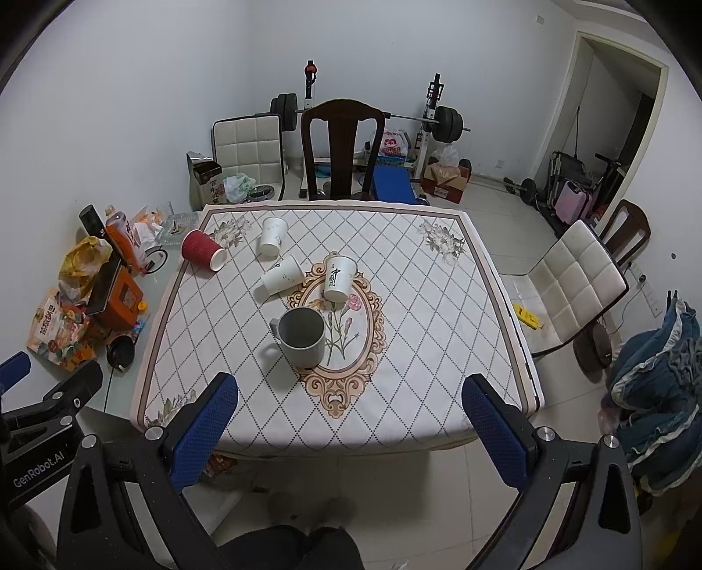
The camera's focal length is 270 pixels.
How far back from the lens is the white padded chair at column 574, row 284? Answer: Its depth is about 0.85 m.
Identify the one closer to the camera: the surface at column 334, row 415 or the surface at column 435, row 250. Answer: That's the surface at column 334, row 415.
Distance to the surface at column 235, row 166 exceeds distance to the surface at column 155, row 268 by how much? Answer: 0.69 m behind.
Say whether the surface at column 522, row 144 sits closer to the lens than the surface at column 537, row 344 does. Yes or no? Answer: No.
Depth estimate for the surface at column 363, row 208, please. Answer: Its depth is about 0.82 m.
The surface at column 155, row 268 is how far from the white padded chair at column 574, row 284? Answer: About 1.53 m.
